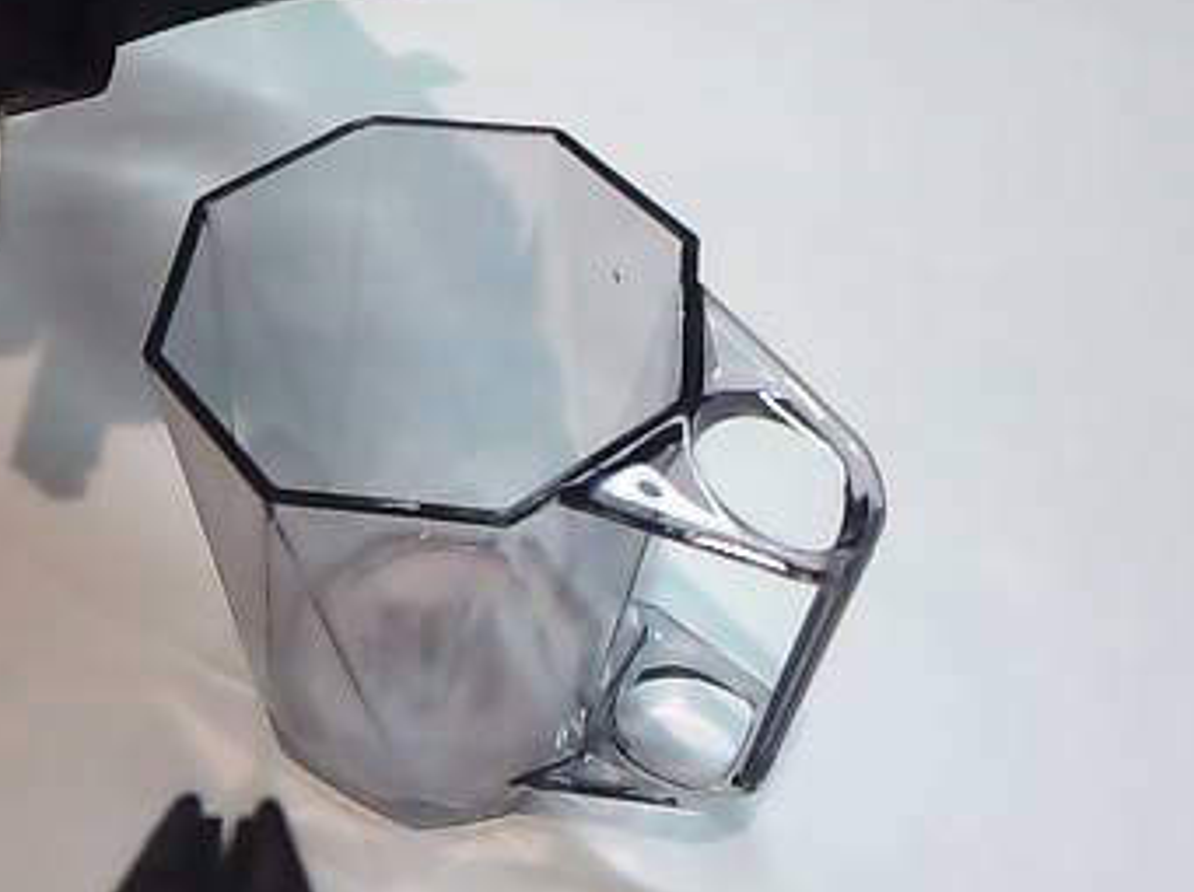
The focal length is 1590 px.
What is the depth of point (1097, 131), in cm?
39.1
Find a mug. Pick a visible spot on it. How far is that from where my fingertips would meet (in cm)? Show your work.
Where the fingertips would meet: at (235, 869), depth ≈ 9.6 cm
Mug: at (435, 435), depth ≈ 29.3 cm
Forward = object depth - fingertip depth = 29.3 - 9.6 = 19.7 cm
Right of the fingertips ≈ 1.8 cm
Down from the fingertips ≈ -0.3 cm
Distance = sqrt(forward^2 + right^2 + down^2) = sqrt(19.7^2 + 1.8^2 + (-0.3)^2) = 19.8 cm
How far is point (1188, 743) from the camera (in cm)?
27.9
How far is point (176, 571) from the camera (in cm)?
31.2
